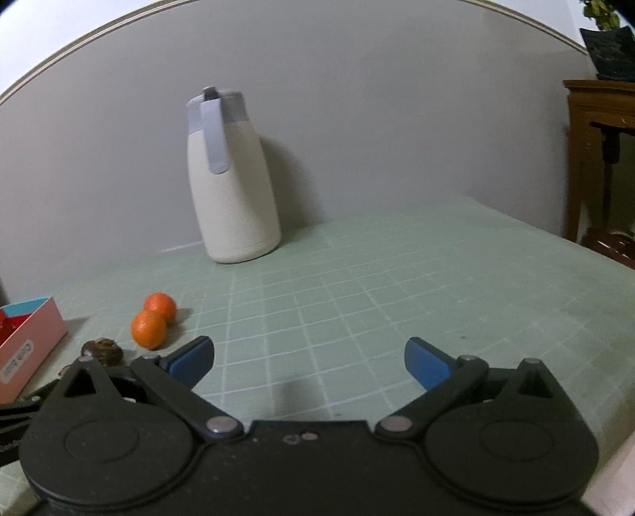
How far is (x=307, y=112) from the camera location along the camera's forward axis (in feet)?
1.70

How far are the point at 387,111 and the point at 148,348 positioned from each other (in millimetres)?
590

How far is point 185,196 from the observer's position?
0.54 meters

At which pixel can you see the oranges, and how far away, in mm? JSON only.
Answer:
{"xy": [149, 330], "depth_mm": 261}

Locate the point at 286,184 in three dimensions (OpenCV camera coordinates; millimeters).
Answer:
(-47, -168, 563)

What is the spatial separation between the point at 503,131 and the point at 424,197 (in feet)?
1.02

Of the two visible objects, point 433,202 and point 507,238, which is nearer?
point 507,238

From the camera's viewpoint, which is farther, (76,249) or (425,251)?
(76,249)

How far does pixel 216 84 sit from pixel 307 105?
18.4 centimetres

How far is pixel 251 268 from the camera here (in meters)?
0.44

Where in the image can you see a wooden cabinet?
(599, 159)

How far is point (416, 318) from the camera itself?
0.845 ft

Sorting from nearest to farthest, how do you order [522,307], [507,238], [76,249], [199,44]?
[522,307], [507,238], [199,44], [76,249]

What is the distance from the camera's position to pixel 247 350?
259 mm

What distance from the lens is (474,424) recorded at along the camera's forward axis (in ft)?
0.17

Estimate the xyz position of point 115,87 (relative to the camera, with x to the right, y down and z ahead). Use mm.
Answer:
(-406, -381, 427)

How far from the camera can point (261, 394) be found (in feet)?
0.68

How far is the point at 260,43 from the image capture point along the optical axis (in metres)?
0.45

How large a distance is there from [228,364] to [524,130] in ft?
2.87
